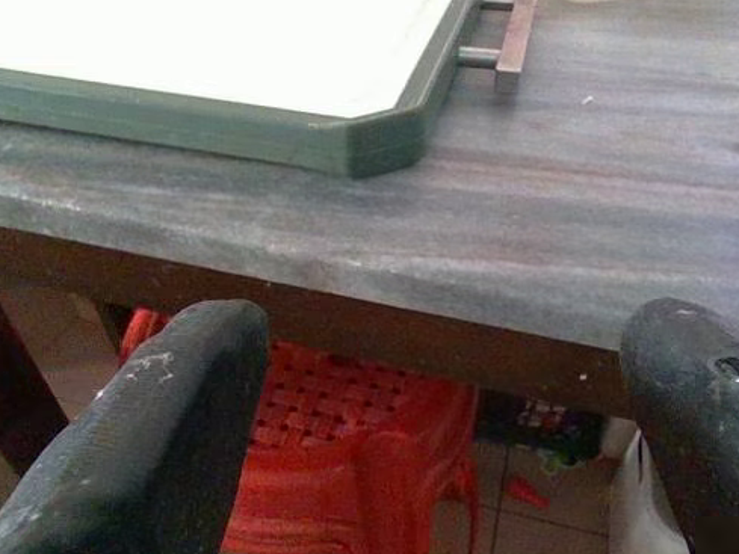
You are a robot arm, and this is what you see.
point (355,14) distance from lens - 289 mm
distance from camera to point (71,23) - 280 mm
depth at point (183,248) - 207 mm
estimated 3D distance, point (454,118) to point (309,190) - 78 mm
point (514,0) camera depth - 330 mm
